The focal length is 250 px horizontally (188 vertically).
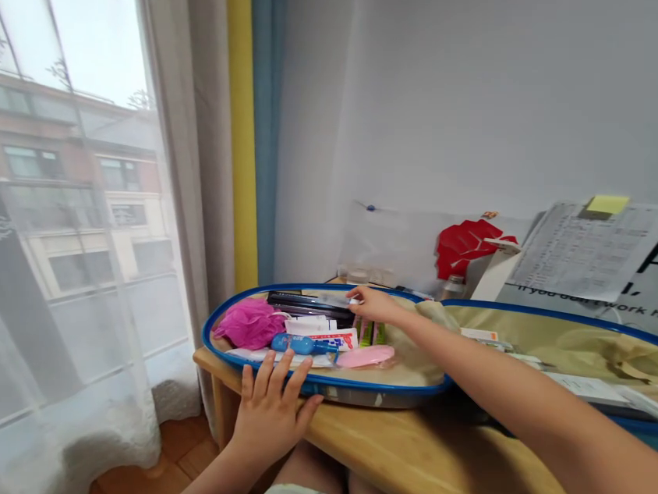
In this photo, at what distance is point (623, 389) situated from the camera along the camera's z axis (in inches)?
15.51

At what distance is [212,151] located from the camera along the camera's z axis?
0.578 m

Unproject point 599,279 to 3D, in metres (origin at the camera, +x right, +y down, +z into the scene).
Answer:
(0.667, 0.108, 0.625)

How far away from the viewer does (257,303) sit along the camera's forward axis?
0.461 m

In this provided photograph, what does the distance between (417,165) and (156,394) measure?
161.2cm

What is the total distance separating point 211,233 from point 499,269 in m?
0.784

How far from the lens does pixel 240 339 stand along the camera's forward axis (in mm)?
402

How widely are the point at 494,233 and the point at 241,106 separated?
768mm

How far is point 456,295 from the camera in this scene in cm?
75.0

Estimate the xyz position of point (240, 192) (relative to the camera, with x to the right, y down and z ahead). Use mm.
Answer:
(-237, -191, 661)

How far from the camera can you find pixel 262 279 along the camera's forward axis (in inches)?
33.71

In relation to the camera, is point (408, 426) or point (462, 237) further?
point (462, 237)

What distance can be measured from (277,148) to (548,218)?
0.770 m

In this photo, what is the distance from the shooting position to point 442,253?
785 mm

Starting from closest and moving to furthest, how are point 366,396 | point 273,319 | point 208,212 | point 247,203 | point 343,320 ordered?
point 366,396 → point 273,319 → point 343,320 → point 208,212 → point 247,203

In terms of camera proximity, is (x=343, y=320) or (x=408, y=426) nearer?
(x=408, y=426)

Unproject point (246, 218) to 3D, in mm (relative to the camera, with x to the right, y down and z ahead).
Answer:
(-237, -104, 701)

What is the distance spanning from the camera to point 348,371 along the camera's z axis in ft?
1.159

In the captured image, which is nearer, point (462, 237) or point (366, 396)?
point (366, 396)

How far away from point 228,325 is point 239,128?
584 mm

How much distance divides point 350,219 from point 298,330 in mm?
579

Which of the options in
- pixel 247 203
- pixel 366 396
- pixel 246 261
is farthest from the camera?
pixel 246 261

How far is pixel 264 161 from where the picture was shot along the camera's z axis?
71.1cm
